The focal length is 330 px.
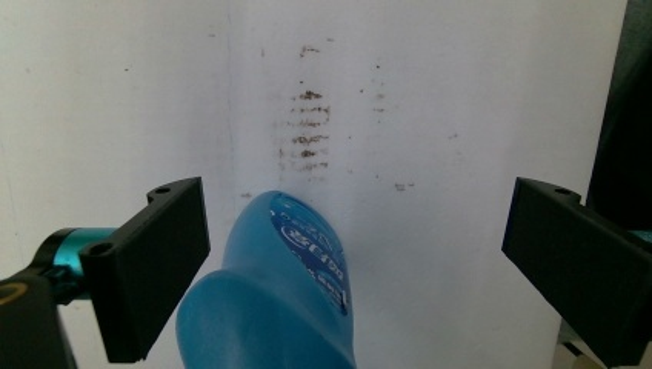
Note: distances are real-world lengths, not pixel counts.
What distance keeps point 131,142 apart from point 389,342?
0.280 metres

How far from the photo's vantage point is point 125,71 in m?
0.249

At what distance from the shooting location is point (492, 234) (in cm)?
28.7

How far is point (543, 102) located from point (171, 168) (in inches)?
11.83

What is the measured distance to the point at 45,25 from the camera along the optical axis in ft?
0.790

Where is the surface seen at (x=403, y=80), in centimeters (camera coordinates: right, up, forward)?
(6.0, 8.0, 25.7)

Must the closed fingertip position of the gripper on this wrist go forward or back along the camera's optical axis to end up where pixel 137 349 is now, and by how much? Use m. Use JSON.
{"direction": "back", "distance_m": 0.044}

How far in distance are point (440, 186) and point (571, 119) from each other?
0.382 feet

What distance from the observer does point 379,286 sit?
0.294m

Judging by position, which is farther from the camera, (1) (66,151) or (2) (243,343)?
(1) (66,151)

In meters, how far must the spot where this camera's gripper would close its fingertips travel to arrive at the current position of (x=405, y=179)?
0.170

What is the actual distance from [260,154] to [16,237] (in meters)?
0.215

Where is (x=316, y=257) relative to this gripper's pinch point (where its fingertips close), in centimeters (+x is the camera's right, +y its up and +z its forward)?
(-1.5, -3.5, 8.0)

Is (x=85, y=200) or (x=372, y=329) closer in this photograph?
(x=85, y=200)

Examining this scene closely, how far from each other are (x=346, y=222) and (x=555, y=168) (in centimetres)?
17.9

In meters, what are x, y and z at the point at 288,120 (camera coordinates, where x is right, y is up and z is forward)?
(-0.030, 0.050, 0.261)

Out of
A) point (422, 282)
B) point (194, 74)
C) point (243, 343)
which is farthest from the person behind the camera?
point (422, 282)

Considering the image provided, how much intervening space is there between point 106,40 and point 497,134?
30.8cm

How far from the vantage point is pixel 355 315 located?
29.9 cm

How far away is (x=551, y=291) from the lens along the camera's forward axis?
0.086 metres

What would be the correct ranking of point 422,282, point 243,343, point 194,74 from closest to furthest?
point 243,343
point 194,74
point 422,282

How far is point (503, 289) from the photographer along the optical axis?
0.299 m

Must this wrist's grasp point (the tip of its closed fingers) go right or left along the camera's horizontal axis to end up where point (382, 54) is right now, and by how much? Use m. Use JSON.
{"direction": "right", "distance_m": 0.033}

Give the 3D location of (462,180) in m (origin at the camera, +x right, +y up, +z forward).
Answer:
(0.112, 0.003, 0.276)

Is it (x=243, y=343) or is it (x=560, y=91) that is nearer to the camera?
(x=243, y=343)

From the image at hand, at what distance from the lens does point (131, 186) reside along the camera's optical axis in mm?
268

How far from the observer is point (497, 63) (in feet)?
0.839
